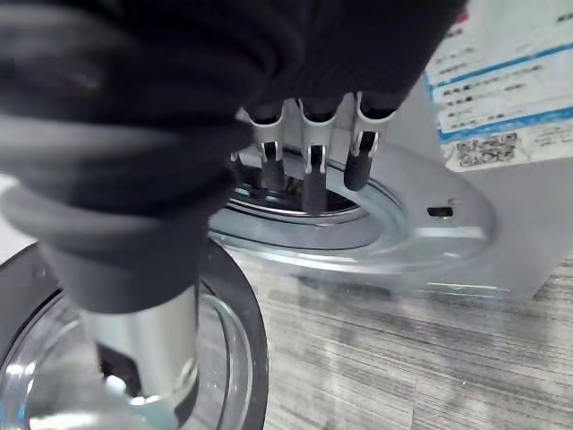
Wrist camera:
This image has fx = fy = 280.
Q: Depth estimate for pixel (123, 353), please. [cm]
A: 6.9cm
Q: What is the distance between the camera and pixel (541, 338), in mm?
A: 461mm
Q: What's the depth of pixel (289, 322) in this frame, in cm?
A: 76.8cm
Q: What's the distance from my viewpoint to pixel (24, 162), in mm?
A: 46mm
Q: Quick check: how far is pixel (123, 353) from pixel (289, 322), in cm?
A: 73.9cm
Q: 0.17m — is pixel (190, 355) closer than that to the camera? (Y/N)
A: Y
